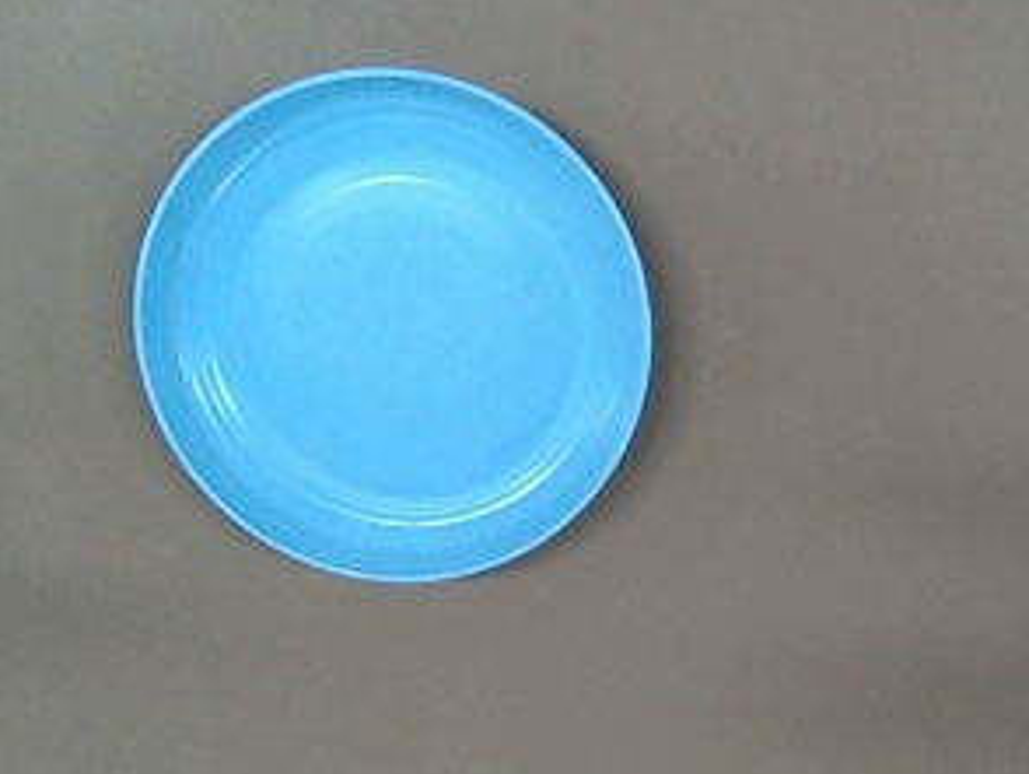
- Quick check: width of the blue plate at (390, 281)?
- Maybe 19.8 cm.
